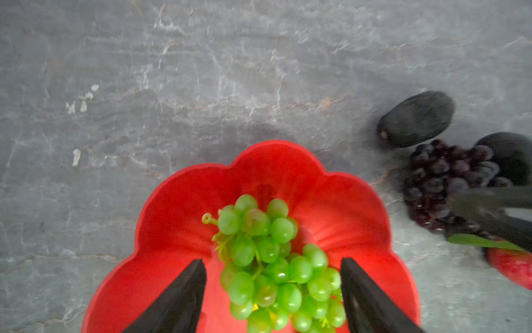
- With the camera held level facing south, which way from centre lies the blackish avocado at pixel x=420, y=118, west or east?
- west
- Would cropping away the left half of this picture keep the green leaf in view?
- yes
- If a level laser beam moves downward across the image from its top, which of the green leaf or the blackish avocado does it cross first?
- the blackish avocado
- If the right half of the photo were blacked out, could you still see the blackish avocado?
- no
